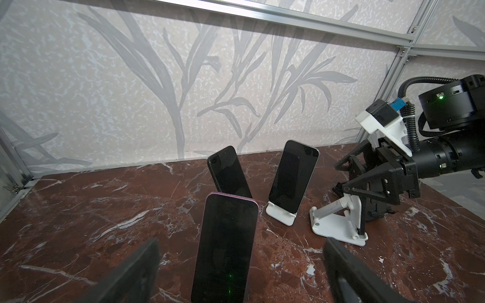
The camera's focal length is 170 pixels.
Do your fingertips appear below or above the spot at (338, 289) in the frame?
Above.
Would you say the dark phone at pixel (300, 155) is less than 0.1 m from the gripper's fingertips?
No.
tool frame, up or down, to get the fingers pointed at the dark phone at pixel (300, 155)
Down.
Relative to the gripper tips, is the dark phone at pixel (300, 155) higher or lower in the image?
Higher.
